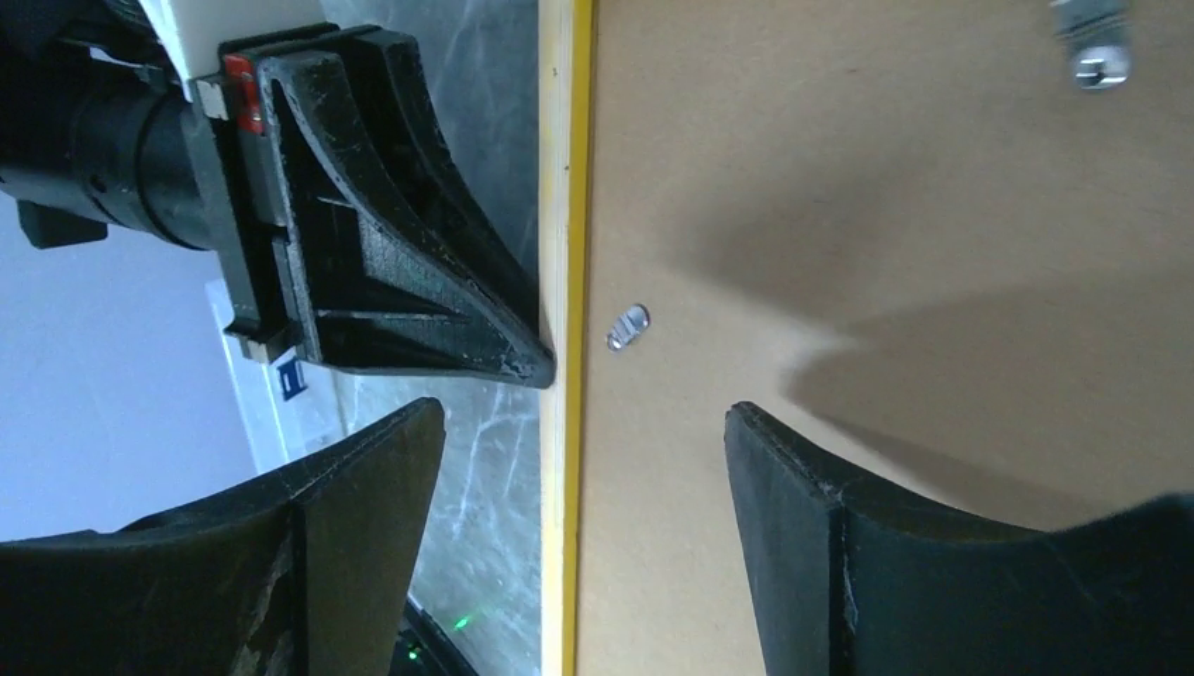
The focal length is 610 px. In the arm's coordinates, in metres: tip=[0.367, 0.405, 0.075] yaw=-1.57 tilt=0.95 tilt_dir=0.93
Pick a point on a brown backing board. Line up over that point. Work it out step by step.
Brown backing board: at (893, 228)
Where the gripper would land: (704, 362)
Offset right in the image: about 0.046 m
Offset up in the image: about 0.045 m
Image right, in the arm's axes = (cos(yaw), sin(yaw)) = (cos(-1.57), sin(-1.57)) = (0.001, -1.000)
Image up, in the arm's axes = (-sin(yaw), cos(yaw)) = (1.000, 0.001)
Move = offset right * image right + offset up * image up = 0.046 * (0.001, -1.000) + 0.045 * (1.000, 0.001) = (0.045, -0.046) m
Goal = tip + move = (0.367, 0.405) + (0.045, -0.046) = (0.412, 0.359) m
Length of the move = sqrt(0.045^2 + (-0.046)^2) = 0.064 m
Lined up before the move (within 0.02 m)? 0.064 >= 0.02, so no
